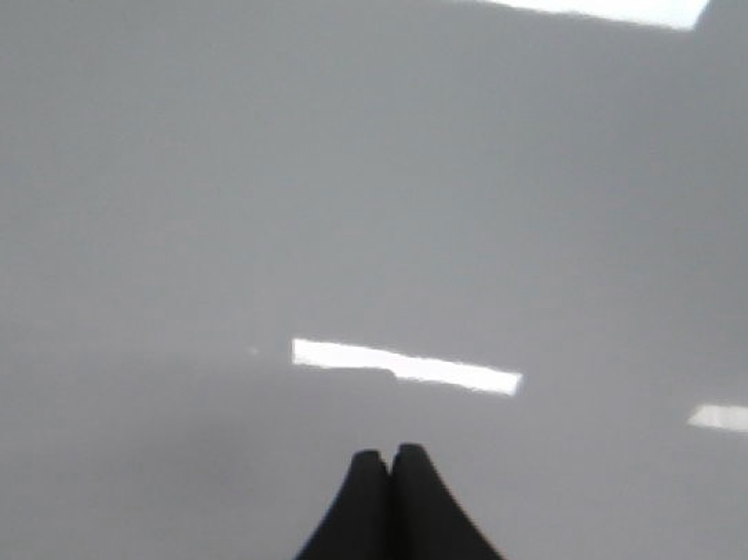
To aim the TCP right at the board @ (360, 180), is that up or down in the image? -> Up, toward the board @ (360, 180).
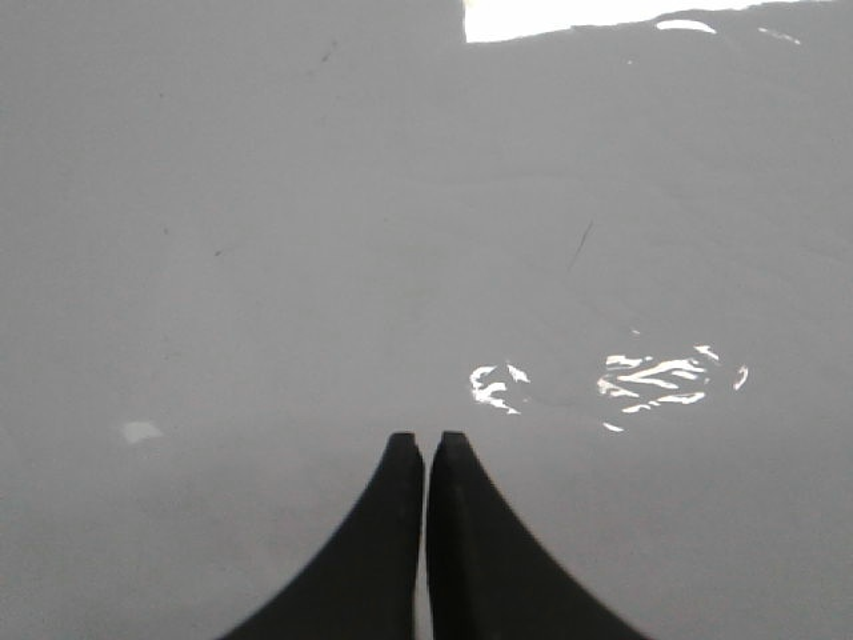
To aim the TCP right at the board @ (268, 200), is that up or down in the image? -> Up, toward the board @ (268, 200).
